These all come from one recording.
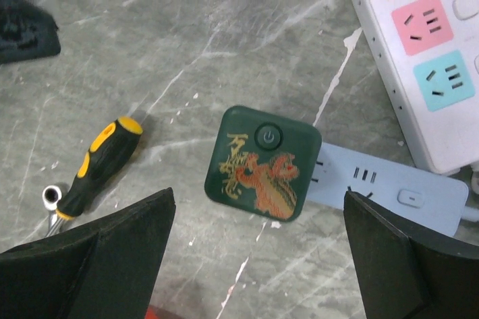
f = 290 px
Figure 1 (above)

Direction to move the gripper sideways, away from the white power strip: left.
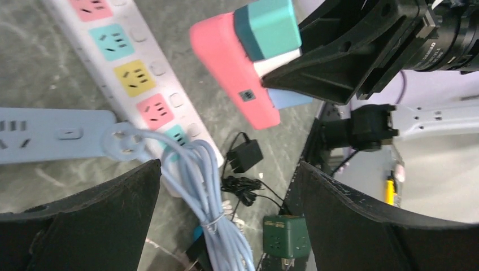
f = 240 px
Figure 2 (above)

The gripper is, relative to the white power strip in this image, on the right.
